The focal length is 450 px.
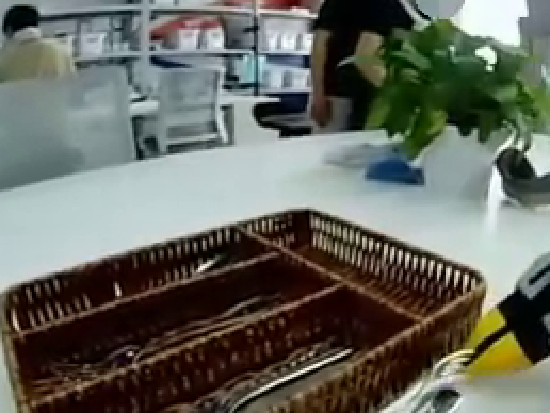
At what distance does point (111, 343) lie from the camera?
0.33 m

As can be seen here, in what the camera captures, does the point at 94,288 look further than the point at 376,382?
Yes

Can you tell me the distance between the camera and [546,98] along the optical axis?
2.246 ft

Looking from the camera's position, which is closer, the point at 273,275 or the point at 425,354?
the point at 425,354

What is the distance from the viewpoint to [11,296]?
33.4 centimetres

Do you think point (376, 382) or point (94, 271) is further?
point (94, 271)

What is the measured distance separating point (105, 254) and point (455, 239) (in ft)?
1.50

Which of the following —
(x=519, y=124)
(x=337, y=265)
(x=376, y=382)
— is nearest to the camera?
(x=376, y=382)

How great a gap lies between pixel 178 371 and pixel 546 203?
0.70m

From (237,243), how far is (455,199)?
1.517 ft

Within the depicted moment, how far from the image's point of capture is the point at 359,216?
66.3 cm

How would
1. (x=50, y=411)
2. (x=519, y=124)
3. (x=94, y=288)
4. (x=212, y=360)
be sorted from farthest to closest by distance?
1. (x=519, y=124)
2. (x=94, y=288)
3. (x=212, y=360)
4. (x=50, y=411)

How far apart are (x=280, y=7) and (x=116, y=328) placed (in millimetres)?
5289

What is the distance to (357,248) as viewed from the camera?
470 millimetres

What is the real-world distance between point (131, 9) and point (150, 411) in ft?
15.23

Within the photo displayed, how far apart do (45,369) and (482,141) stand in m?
0.72

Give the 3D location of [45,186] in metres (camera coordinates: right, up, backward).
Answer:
(-0.509, 0.052, -0.905)

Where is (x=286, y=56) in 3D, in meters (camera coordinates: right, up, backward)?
(0.109, 1.773, -5.113)

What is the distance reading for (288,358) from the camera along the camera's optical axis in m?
0.32

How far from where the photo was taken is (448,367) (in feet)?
0.98

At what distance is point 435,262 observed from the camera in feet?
1.28

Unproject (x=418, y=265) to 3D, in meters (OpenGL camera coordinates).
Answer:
(0.135, -0.055, -0.405)

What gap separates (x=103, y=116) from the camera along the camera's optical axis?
1174 millimetres
